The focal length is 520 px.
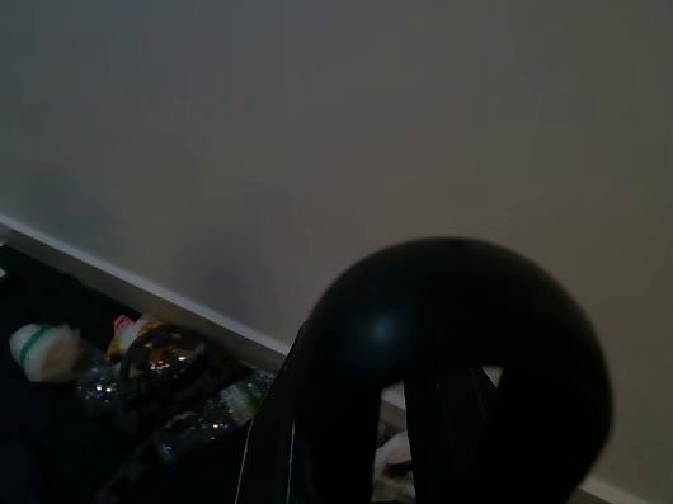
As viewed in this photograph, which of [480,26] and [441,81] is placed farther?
[441,81]

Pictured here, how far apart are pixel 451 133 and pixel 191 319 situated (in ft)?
1.383

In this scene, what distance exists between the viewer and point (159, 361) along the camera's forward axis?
1.918 feet

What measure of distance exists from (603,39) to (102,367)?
1.928ft

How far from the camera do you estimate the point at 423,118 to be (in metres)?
0.321

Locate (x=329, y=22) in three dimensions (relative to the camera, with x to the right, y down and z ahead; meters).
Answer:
(-0.005, -0.139, 0.304)

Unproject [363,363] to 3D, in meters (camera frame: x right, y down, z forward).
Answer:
(0.003, 0.014, 0.064)

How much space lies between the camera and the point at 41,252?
2.349 feet

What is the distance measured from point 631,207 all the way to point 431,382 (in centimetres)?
27.6

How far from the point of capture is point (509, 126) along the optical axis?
0.301 meters

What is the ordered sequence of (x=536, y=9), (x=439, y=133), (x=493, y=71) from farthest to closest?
(x=439, y=133), (x=493, y=71), (x=536, y=9)

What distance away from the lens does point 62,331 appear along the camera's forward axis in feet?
1.990

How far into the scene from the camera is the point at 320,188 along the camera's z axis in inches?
15.71

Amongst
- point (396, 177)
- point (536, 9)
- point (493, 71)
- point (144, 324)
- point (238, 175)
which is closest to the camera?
point (536, 9)

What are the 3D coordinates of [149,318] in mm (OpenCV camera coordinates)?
(-241, 85, 652)

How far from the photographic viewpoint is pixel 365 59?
1.020 ft

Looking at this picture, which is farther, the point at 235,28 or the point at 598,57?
the point at 235,28

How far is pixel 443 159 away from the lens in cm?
33.4

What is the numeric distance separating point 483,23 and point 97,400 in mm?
547

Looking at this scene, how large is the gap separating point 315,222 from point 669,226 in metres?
0.246

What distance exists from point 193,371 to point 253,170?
29.0cm

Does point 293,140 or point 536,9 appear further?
point 293,140

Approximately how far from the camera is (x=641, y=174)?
11.30 inches
